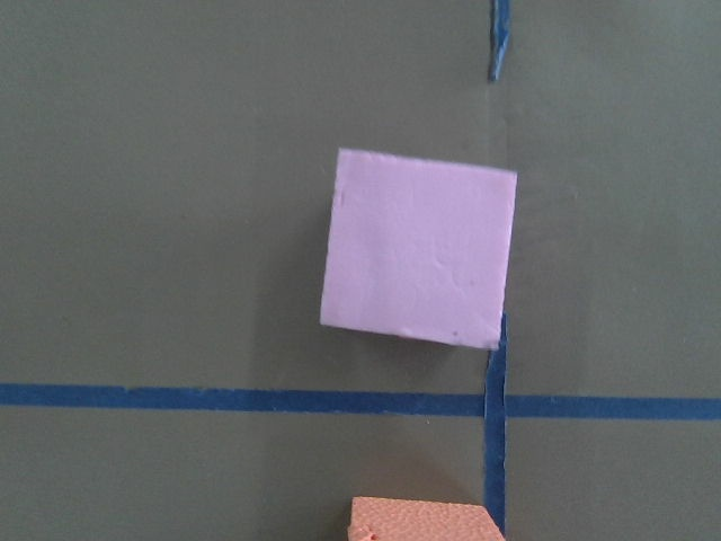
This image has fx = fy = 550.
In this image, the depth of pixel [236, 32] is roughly 10.1 inches.
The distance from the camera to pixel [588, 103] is 10.1 inches.
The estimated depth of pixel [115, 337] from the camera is 9.8 inches.
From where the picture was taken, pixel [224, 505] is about 9.6 inches away.
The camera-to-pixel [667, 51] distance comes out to 10.2 inches.
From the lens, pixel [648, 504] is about 9.7 inches away.
